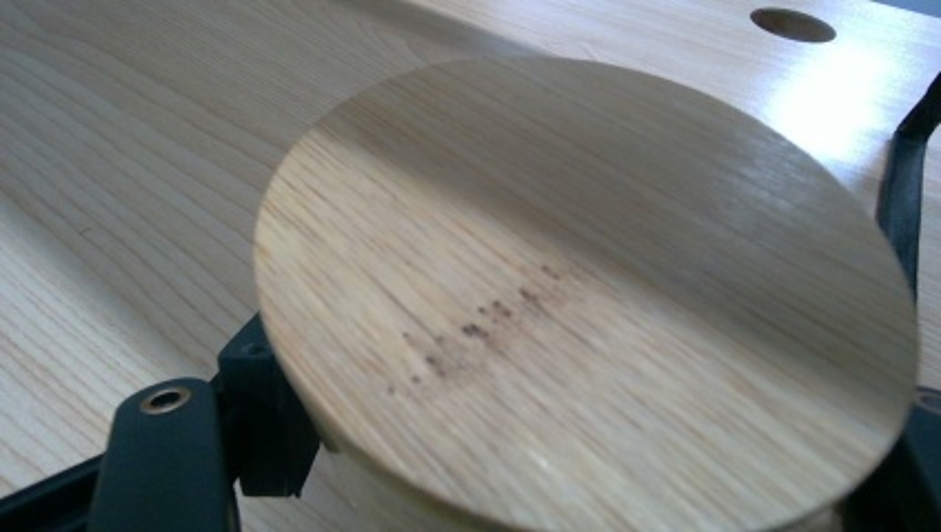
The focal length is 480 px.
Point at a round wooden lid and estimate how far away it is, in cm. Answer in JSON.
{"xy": [589, 291], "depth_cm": 4.2}
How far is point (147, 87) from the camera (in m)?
0.210
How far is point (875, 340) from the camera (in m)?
0.040
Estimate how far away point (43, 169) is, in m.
0.173
